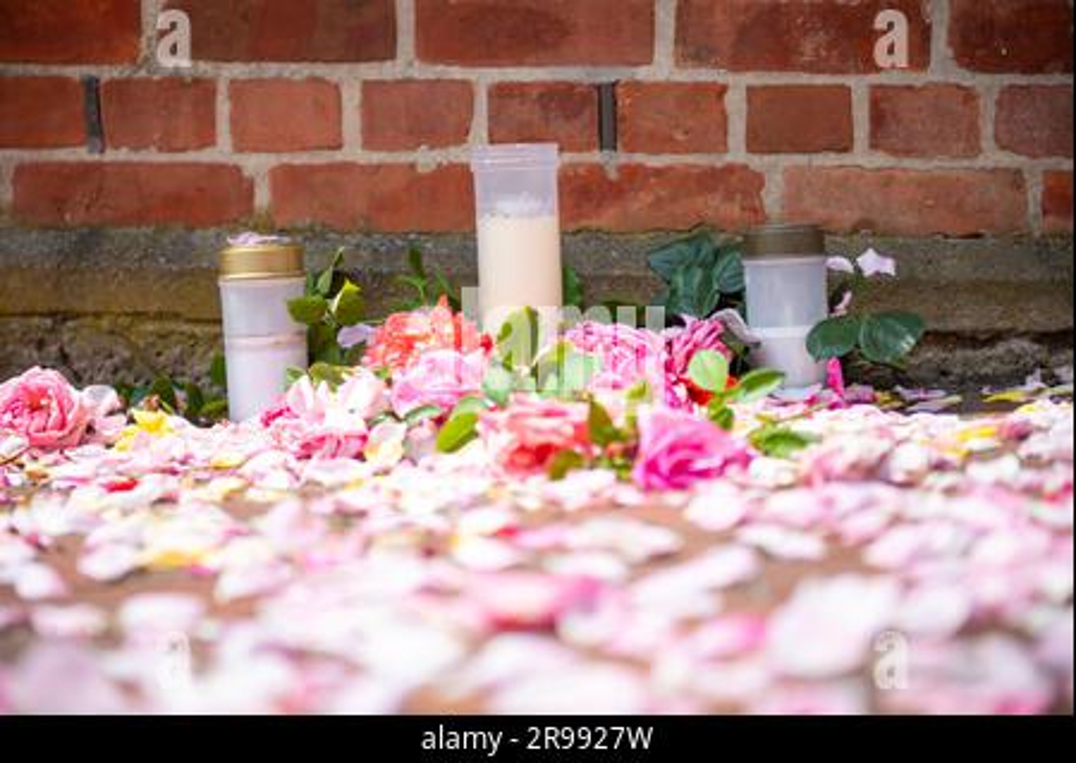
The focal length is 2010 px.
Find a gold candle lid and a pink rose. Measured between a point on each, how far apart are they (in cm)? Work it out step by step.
Gold candle lid: at (261, 259), depth ≈ 178.8 cm
Pink rose: at (326, 417), depth ≈ 164.8 cm
Difference across the image ≈ 15.6 cm
Depth difference = 178.8 - 164.8 = 14.0 cm
Total distance = √(difference across the image² + depth difference²) = √(15.6² + 14.0²) = 21.0 cm
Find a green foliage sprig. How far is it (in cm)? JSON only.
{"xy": [331, 312], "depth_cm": 183.9}
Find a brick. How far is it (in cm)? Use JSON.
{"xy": [907, 199], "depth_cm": 200.8}
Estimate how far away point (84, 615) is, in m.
1.272
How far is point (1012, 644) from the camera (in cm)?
119.2
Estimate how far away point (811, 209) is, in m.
2.014
